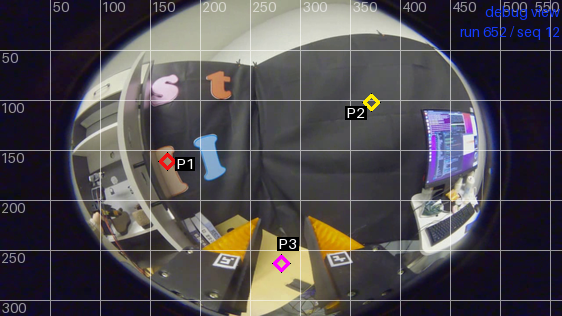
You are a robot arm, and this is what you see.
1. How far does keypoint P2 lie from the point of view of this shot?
about 54.2 cm
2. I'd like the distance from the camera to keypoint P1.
about 59.9 cm
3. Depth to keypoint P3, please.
about 49.2 cm
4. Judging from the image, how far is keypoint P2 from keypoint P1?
about 113.2 cm
